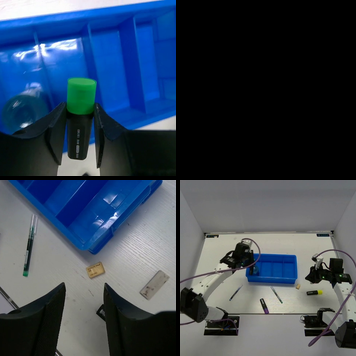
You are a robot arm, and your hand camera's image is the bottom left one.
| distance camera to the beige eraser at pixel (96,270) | 11 inches. |
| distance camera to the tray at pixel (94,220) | 12 inches. |
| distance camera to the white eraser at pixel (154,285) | 10 inches. |
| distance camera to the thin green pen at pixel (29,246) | 13 inches. |
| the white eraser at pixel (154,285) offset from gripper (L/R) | 5 inches right. |
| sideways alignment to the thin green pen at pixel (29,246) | 5 inches left. |
